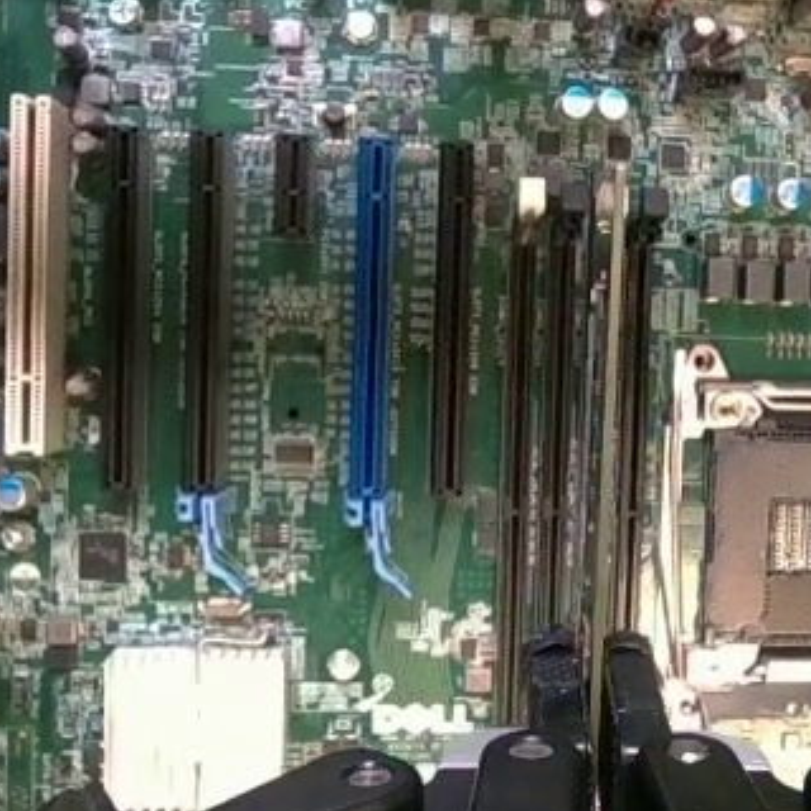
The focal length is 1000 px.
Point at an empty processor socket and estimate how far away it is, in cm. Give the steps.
Location: (794, 536)
Endpoints: (789, 643), (802, 433)
Size in pixels = sqrt((802 - 789)^2 + (643 - 433)^2) = 210 px
True size ≈ 5.7 cm
Distance = focal length * true size / size in pixels = 1000 * 5.7 / 210 = 27.1 cm
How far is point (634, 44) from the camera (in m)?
0.248
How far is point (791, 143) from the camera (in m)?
0.268
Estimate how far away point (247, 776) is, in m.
0.251
